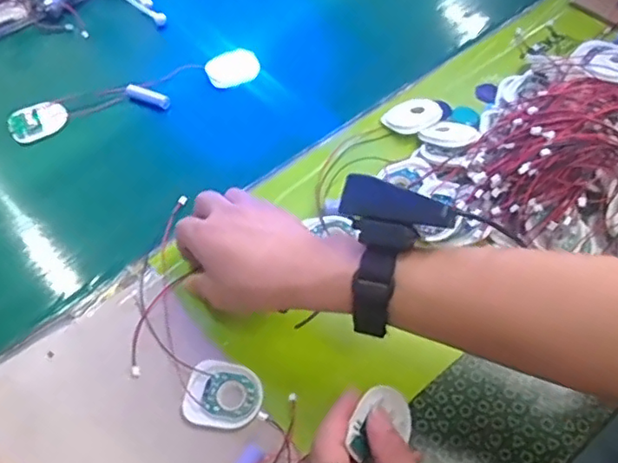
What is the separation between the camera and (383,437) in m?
0.378

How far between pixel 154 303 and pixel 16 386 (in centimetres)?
12.0

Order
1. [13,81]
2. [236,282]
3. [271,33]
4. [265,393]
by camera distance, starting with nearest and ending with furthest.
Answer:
[236,282] → [265,393] → [13,81] → [271,33]

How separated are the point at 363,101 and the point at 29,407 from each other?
709 mm

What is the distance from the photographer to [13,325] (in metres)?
0.704

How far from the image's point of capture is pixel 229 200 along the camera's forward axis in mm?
481

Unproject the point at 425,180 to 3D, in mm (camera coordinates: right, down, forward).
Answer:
(108, -47, 553)

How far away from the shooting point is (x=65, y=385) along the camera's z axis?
1.528 ft

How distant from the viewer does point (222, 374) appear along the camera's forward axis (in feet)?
1.515

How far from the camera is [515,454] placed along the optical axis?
16.79 inches

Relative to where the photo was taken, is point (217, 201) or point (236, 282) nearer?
point (236, 282)

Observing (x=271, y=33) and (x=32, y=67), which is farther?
(x=271, y=33)

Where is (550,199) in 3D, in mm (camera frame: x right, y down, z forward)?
(198, -26, 491)

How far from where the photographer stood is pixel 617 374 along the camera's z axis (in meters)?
0.330

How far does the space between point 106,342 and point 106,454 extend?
0.292ft

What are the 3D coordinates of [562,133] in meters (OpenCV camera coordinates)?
(0.207, -0.080, 0.490)

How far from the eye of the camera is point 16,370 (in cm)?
47.2

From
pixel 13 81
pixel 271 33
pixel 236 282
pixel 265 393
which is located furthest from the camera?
pixel 271 33

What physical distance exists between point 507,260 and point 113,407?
1.012ft

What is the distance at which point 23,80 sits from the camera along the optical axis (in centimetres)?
73.6

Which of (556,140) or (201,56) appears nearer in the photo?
(556,140)

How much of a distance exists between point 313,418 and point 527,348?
0.171m

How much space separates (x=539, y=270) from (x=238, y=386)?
23.9 cm
